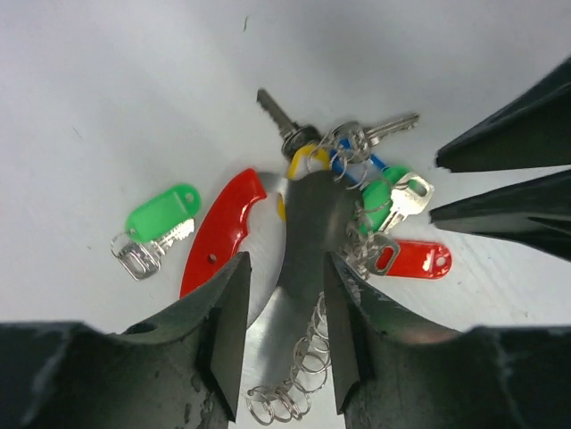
Loading items starting from the right side of the image, is the red handle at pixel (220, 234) loaded before or after the green-tagged key at pixel (377, 192)?
(A) before
(B) after
Answer: B
If I'm looking into the lens and want the green key tag at pixel (177, 205) moved next to the green-tagged key at pixel (377, 192), do I move it to my right or left?
(A) right
(B) left
Answer: B
With x increasing rightward, is the step dx from the green key tag at pixel (177, 205) to the image centre positive?
(A) yes
(B) no
Answer: A
